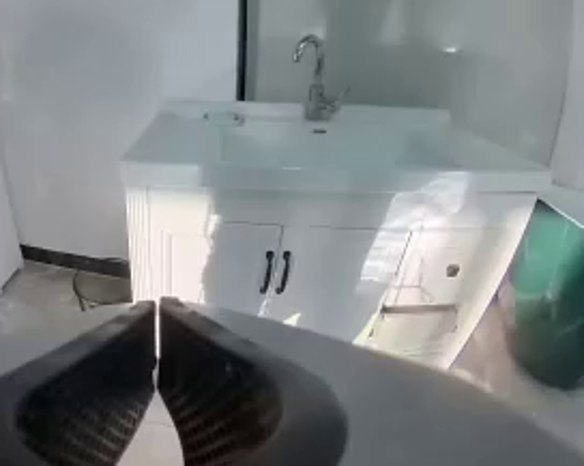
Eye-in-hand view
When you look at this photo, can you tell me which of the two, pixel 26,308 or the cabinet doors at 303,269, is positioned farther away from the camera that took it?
pixel 26,308
